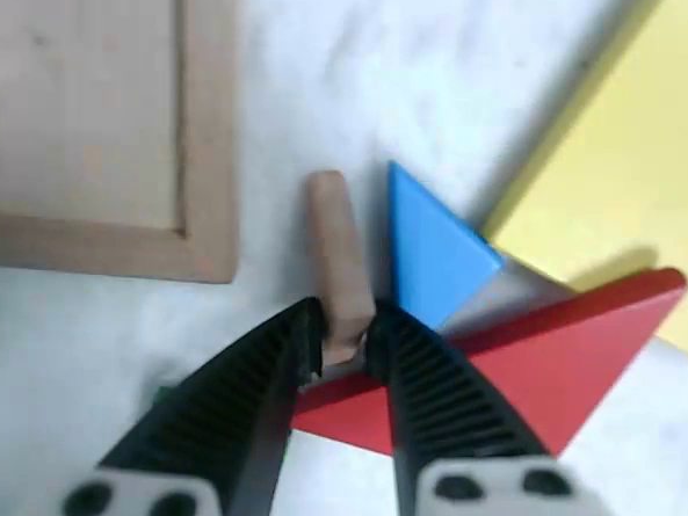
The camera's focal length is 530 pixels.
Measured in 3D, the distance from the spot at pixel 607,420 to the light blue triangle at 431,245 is 7.0cm.
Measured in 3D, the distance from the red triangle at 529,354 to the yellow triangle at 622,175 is 4.4cm.
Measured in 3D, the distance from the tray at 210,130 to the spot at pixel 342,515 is 11.3cm.
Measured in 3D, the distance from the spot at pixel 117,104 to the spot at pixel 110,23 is 1.7cm.
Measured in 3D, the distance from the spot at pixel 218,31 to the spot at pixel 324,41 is 2.3cm.
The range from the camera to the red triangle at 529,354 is 12.3cm.
